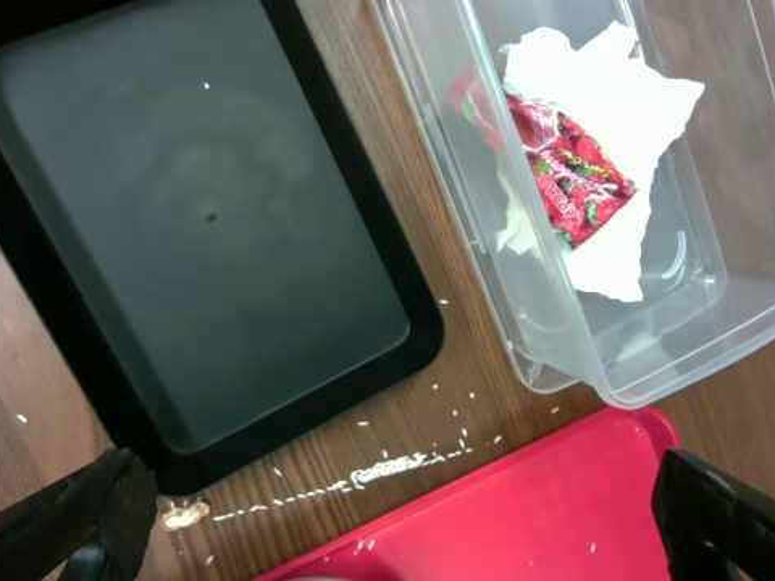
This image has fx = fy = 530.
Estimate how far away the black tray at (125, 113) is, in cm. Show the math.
Real size ≈ 20.3 cm
Edge pixels: (14, 268), (334, 94)
Size in pixels = √((334 − 14)² + (268 − 94)²) = 364 px
Distance from the camera = focal length × real size ÷ size in pixels = 530 × 20.3 ÷ 364 = 29.6 cm
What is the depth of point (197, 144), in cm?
30.7
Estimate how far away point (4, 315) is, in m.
0.286
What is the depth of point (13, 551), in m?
0.063
